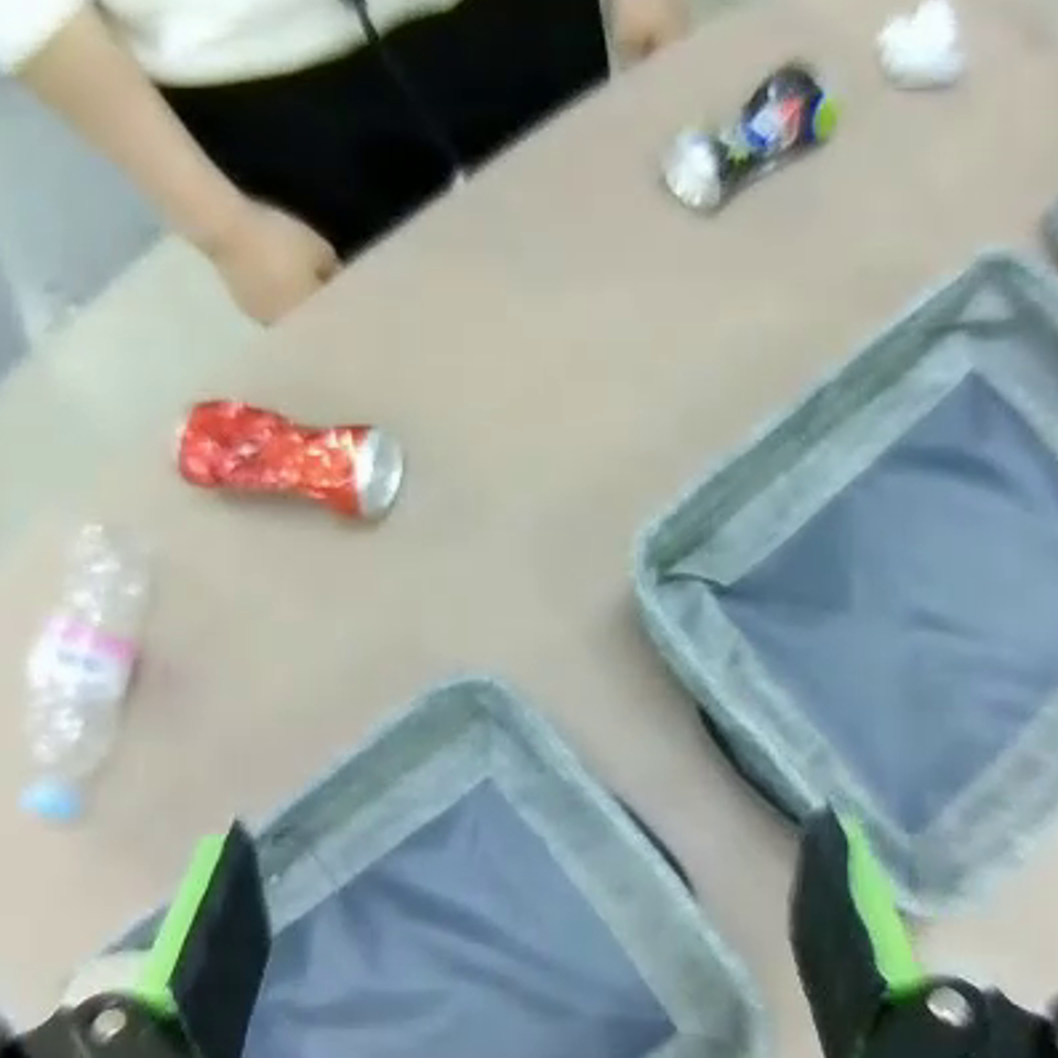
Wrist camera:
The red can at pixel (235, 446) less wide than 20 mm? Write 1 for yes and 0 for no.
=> 0
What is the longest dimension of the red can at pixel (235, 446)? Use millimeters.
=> approximately 131 mm
